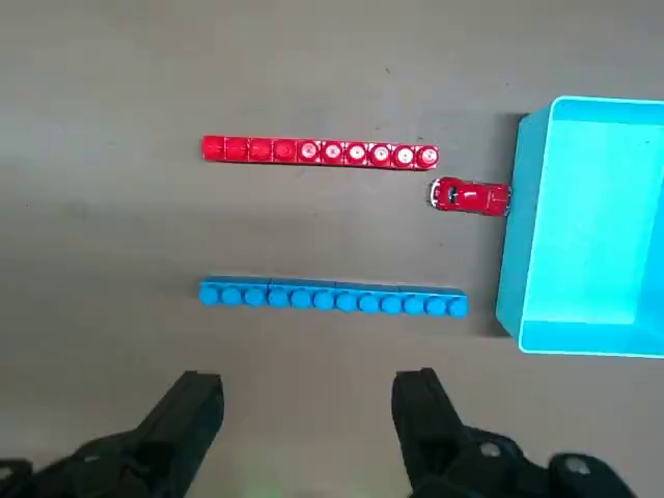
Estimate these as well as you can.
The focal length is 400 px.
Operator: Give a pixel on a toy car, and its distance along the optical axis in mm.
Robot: 471,196, 558 mm
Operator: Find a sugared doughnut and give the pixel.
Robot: No sugared doughnut visible.
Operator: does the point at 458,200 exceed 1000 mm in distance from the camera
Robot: No.
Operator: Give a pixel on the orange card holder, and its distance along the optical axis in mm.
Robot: Can't see any orange card holder.
